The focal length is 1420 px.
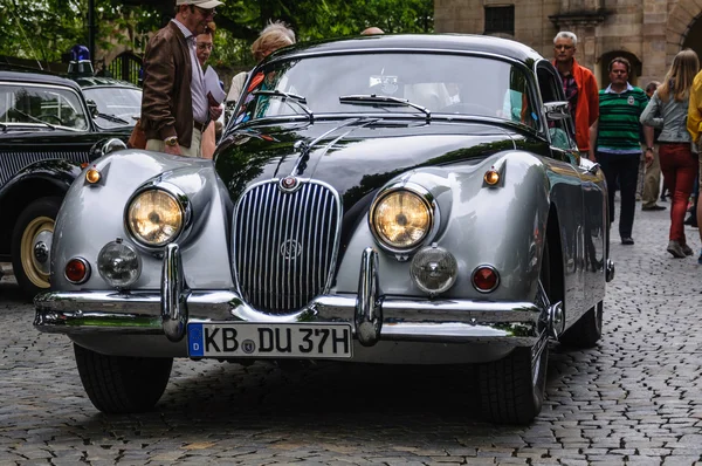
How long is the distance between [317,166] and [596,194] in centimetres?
254

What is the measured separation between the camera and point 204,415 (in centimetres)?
602

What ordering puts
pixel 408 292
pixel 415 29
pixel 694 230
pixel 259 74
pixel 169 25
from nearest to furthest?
pixel 408 292, pixel 259 74, pixel 169 25, pixel 694 230, pixel 415 29

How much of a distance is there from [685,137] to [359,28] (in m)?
37.0

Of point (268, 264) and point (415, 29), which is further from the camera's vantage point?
point (415, 29)

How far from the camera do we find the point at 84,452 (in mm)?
5266

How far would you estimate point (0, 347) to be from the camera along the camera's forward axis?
8461mm

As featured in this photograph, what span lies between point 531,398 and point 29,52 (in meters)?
30.4

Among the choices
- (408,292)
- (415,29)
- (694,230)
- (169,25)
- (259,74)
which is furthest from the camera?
(415,29)

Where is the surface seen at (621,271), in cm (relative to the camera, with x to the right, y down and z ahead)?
(248, 35, 1296)

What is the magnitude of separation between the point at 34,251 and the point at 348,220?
5.93 meters

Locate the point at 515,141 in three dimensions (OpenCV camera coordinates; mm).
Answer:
(739, -413, 6371)

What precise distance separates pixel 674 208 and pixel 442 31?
32130 millimetres

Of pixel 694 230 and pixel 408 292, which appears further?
pixel 694 230

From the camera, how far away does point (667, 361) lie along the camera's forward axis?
24.9 ft

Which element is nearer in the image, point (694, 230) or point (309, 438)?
point (309, 438)

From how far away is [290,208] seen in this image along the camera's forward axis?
18.0ft

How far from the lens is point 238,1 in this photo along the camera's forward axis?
27406 mm

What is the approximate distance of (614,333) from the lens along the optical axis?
891 cm

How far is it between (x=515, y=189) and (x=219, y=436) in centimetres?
150

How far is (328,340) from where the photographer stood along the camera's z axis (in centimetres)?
529

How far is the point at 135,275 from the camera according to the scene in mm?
5543

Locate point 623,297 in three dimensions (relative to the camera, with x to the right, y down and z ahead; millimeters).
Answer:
(2084, 497, 10859)
